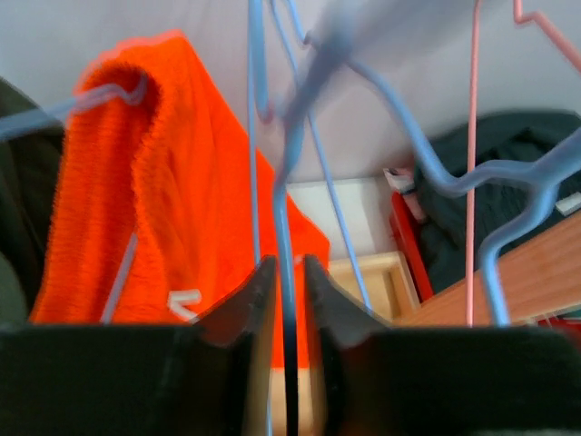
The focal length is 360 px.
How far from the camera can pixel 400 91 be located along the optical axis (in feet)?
1.53

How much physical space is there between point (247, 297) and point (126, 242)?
13.4cm

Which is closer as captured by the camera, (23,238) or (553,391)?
(553,391)

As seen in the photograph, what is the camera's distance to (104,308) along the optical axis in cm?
19.3

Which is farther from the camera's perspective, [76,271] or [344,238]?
[344,238]

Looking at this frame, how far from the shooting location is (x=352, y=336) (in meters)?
0.07

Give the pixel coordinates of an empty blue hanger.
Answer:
[283,227]

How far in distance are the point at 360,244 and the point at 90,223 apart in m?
0.47

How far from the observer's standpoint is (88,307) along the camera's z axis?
19.1cm

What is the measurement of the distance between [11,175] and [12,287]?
79 millimetres

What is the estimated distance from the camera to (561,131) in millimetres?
484

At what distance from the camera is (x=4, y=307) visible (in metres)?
0.19

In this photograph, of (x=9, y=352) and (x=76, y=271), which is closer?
(x=9, y=352)

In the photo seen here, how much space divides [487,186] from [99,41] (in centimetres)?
50.2

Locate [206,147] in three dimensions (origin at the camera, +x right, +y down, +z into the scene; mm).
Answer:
(-66, -57, 272)

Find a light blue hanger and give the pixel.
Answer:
[118, 91]

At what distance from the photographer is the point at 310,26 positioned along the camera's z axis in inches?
14.43

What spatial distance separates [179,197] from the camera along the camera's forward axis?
23.2 cm

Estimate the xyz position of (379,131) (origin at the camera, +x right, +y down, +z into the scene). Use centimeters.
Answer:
(13.5, -13.8, 53.9)
